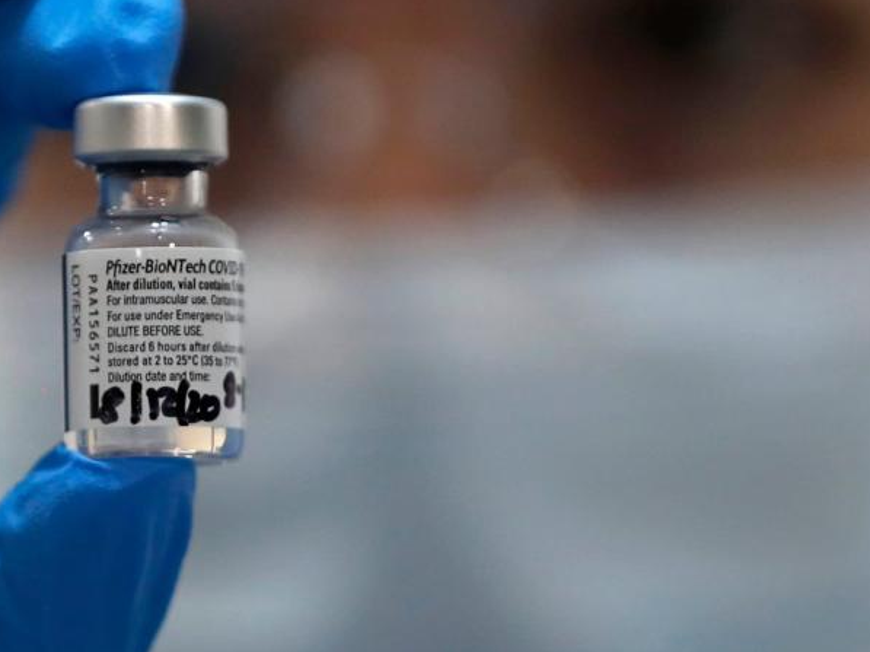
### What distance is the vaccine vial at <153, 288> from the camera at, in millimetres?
Approx. 211 mm.

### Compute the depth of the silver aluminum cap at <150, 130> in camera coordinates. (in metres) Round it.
Approx. 0.21 m.

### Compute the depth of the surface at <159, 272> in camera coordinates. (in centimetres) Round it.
Approx. 21 cm.

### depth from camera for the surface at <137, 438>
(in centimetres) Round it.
Approx. 21 cm.

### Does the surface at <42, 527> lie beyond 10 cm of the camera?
Yes.

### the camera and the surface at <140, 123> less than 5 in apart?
No.

